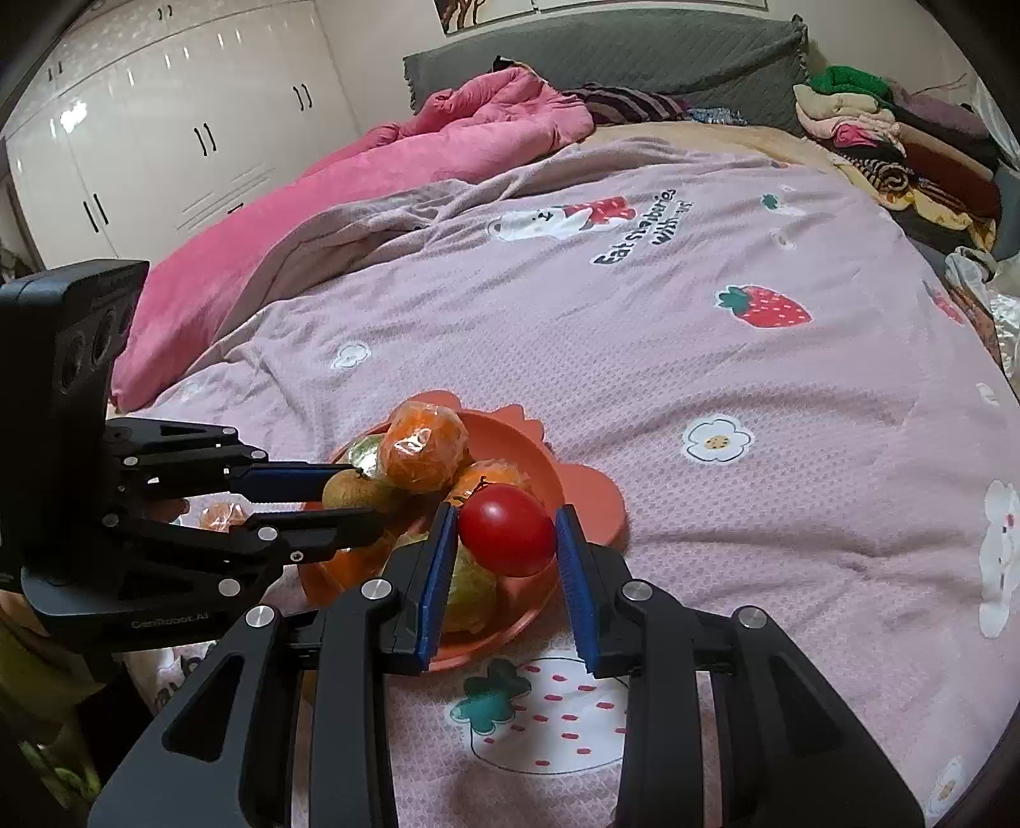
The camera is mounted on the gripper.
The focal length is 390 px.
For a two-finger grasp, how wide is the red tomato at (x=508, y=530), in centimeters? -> 2.7 centimeters
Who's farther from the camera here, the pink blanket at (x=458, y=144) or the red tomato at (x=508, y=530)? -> the pink blanket
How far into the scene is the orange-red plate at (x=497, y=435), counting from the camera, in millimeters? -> 203 millimeters
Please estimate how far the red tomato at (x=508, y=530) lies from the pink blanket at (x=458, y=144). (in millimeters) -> 710 millimeters
